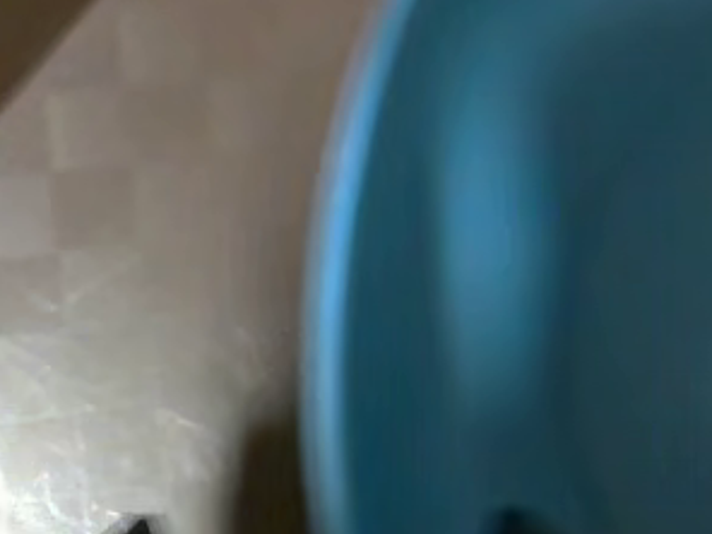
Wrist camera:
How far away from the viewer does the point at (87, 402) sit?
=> 12.0 cm
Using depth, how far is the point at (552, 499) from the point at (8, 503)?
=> 8.3 cm
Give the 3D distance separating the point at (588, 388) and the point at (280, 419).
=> 4.8 cm
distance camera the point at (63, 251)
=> 12.1 cm
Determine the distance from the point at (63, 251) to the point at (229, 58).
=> 4.1 cm
